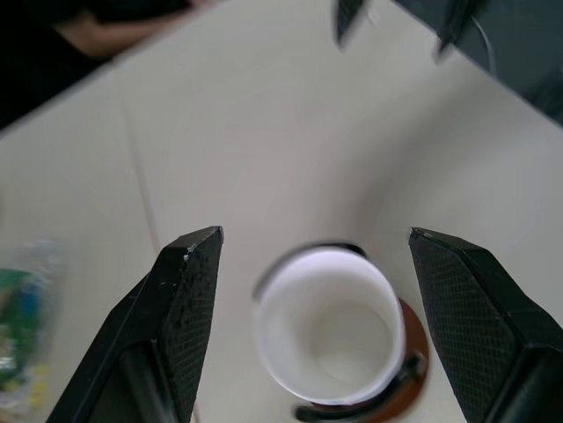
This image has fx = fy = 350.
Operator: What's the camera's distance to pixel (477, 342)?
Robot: About 0.067 meters.
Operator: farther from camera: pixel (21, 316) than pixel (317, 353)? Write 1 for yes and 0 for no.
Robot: 1
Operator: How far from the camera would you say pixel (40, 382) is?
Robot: About 0.323 meters.
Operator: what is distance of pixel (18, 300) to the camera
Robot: About 0.330 meters.
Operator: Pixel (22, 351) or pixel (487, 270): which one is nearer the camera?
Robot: Pixel (487, 270).
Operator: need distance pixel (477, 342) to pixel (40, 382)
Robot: About 0.391 meters.
